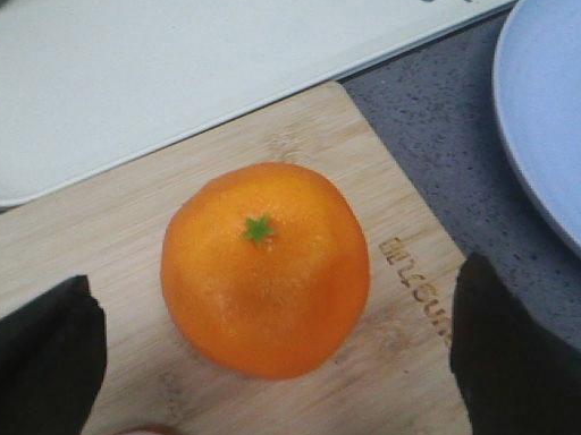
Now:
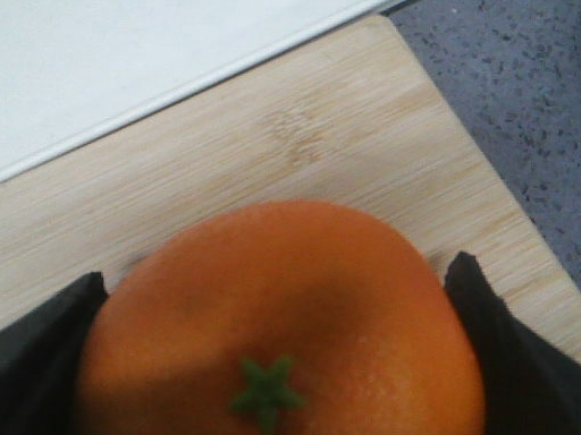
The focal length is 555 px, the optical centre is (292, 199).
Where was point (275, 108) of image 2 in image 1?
[271, 132]
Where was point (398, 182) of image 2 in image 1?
[345, 175]
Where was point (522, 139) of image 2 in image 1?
[424, 158]
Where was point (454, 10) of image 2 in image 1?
[383, 81]
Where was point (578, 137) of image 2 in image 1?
[459, 158]
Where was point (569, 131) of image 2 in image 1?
[453, 154]
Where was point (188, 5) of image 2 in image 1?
[216, 74]
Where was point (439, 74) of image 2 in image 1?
[373, 118]
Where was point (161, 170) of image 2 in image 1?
[201, 166]
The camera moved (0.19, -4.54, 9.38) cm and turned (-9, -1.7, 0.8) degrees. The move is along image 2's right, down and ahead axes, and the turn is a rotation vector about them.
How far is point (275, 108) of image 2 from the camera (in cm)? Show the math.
Same point in image 1: (271, 132)
Lens distortion: small
Without the rotation = (271, 132) rotated by (9, 1.7, -0.8) degrees = (286, 41)
Shift in y = 41 - 108 = -67 px
Pixels from centre = 41 - 199 = -158 px
Depth = (focal length · move down - pixels from centre · move ahead) / shift = (555 · (-4.54) - (-158) · 9.38) / (-67) = (-2519.7 - (-1482.04)) / (-67) = -1037.66 / (-67) = 15.5 cm
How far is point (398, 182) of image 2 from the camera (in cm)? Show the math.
Same point in image 1: (345, 175)
Lens distortion: small
Without the rotation = (345, 175) rotated by (9, 1.7, -0.8) degrees = (362, 85)
Shift in y = 85 - 182 = -97 px
Pixels from centre = 85 - 199 = -114 px
Depth = (focal length · move down - pixels from centre · move ahead) / shift = (555 · (-4.54) - (-114) · 9.38) / (-97) = (-2519.7 - (-1069.32)) / (-97) = -1450.38 / (-97) = 15.0 cm
